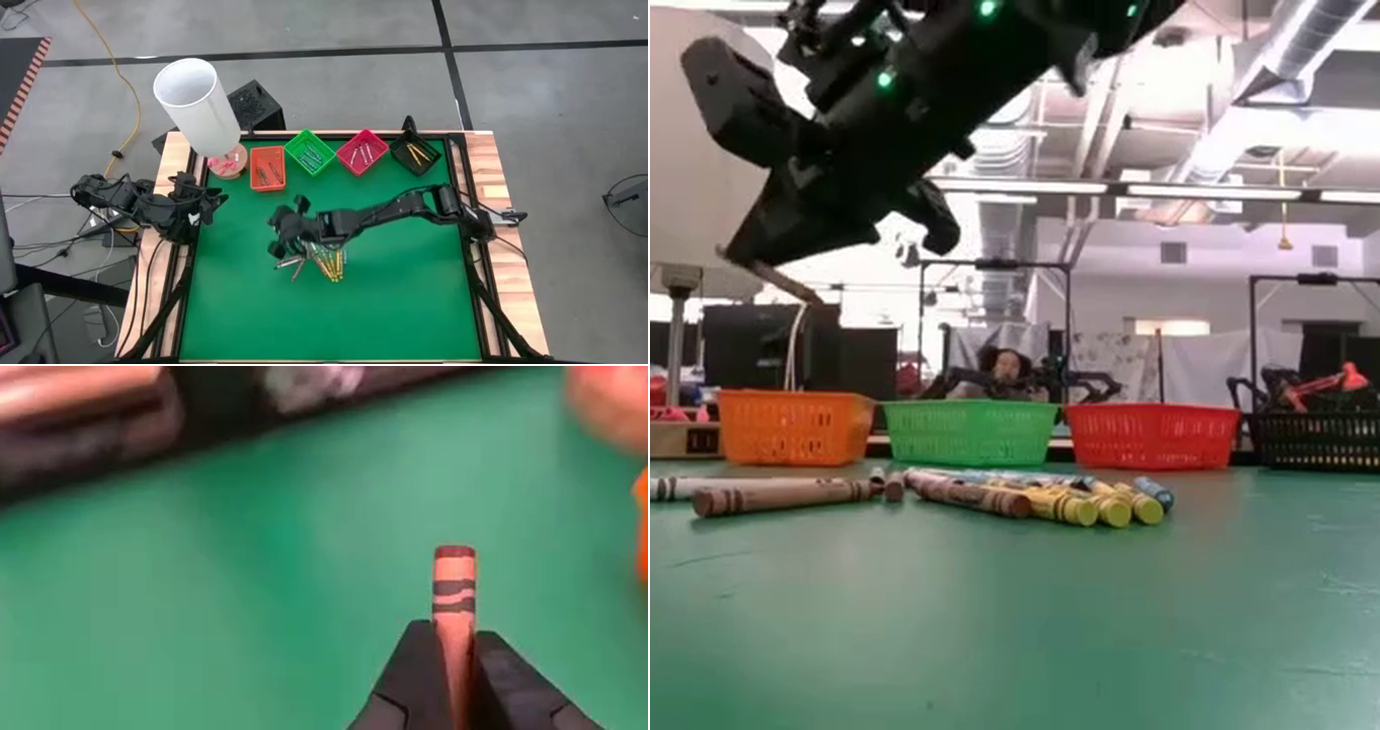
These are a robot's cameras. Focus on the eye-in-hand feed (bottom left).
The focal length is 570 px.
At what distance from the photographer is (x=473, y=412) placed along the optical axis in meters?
0.355

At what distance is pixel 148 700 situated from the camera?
25.2 centimetres

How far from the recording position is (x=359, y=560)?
0.948 ft

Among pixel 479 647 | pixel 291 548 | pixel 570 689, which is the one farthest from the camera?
pixel 291 548

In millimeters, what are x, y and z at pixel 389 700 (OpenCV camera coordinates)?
(9, 20, 73)

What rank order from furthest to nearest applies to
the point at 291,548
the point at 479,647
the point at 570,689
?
1. the point at 291,548
2. the point at 570,689
3. the point at 479,647

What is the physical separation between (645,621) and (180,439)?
0.909 feet

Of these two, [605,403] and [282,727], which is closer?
[282,727]

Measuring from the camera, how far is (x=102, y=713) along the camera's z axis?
0.252m

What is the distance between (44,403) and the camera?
357 mm

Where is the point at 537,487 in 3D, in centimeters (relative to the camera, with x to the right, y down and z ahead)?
(12.1, -3.5, 30.8)

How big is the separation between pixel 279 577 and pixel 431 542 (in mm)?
80

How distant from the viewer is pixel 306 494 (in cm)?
32.5

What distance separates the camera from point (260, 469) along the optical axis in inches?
13.53

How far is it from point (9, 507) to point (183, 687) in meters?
0.167

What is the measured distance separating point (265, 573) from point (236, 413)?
11.8 cm

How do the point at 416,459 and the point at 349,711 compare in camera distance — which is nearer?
the point at 349,711

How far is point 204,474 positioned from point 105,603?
0.097m

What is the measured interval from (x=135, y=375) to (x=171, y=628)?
0.171 meters

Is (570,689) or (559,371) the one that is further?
(559,371)

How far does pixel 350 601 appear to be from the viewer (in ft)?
0.896

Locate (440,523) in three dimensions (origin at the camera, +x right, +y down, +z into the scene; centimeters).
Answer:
(6.3, -1.3, 29.9)

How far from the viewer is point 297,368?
35.3 cm
